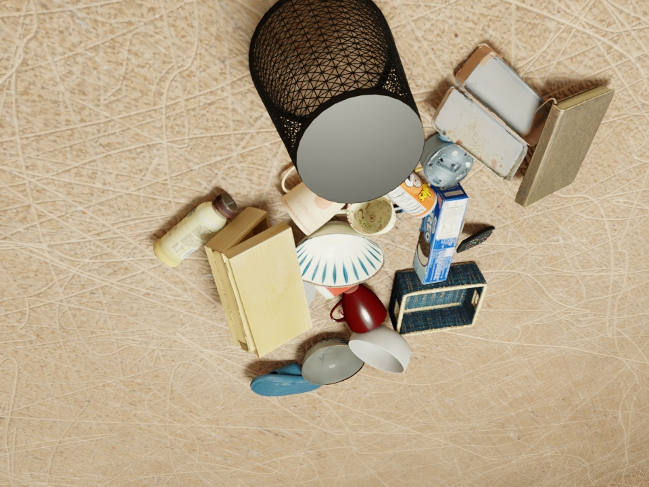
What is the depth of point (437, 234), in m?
1.181
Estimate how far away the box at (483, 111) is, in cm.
103.1
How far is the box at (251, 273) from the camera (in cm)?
110.4
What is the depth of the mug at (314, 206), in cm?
105.8
